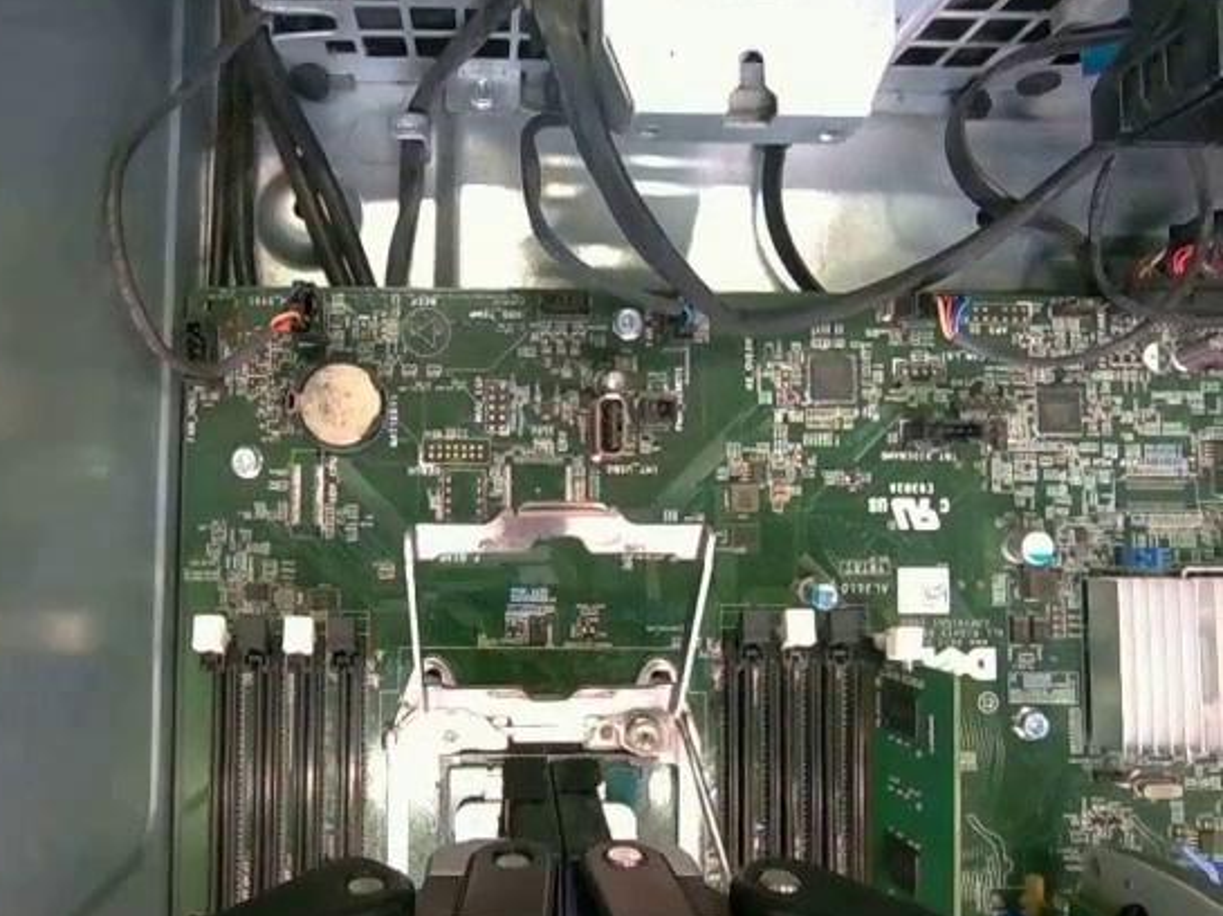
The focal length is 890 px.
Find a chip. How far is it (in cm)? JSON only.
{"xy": [831, 371], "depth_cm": 22.4}
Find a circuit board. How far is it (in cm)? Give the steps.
Location: (876, 474)
Endpoints: (179, 599), (1087, 630)
Size in pixels = √((1087 - 179)² + (630 - 599)²) = 909 px
Physical size ≈ 22.6 cm
Distance from the camera = focal length · physical size / size in pixels = 890 · 22.6 / 909 = 22.1 cm
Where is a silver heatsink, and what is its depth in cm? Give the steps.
Location: (1156, 647)
Endpoints: (1154, 578), (1154, 755)
Size in pixels = 755 - 578 = 177 px
Physical size ≈ 4.2 cm
Distance from the camera = focal length · physical size / size in pixels = 890 · 4.2 / 177 = 21.1 cm
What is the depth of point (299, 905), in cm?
10.0
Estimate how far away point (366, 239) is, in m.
0.24
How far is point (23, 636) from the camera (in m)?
0.15
